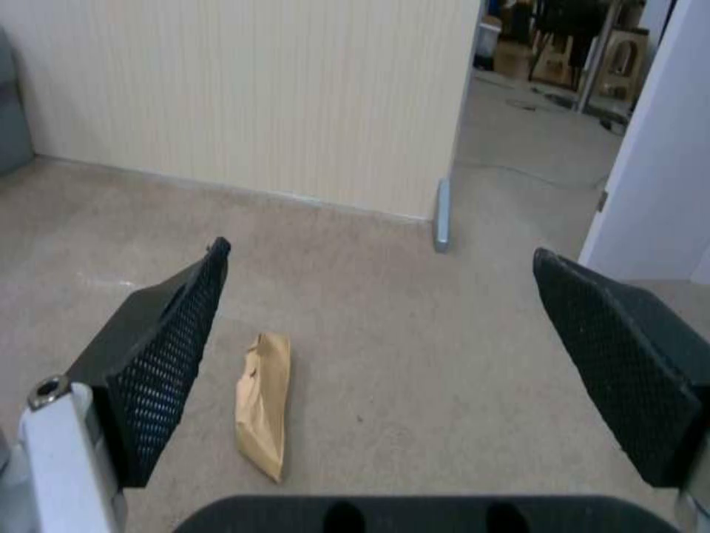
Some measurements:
the bag width = 77 millimeters.
